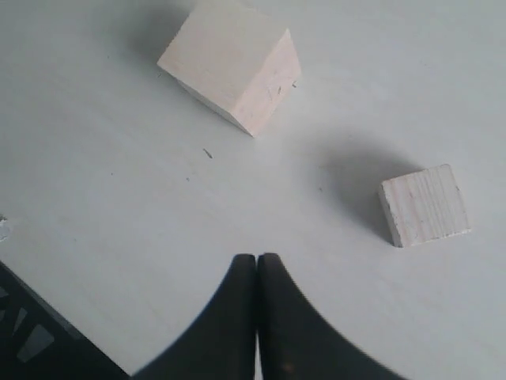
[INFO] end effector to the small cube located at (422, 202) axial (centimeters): 15.7
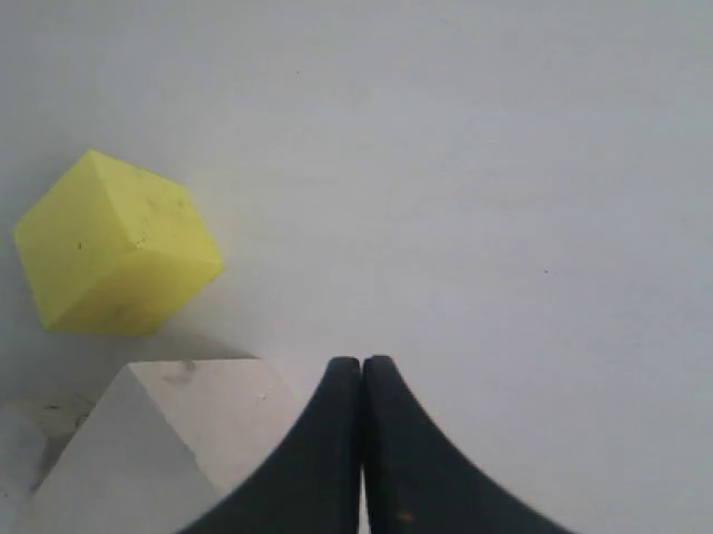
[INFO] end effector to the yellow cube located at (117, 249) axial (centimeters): 11.7
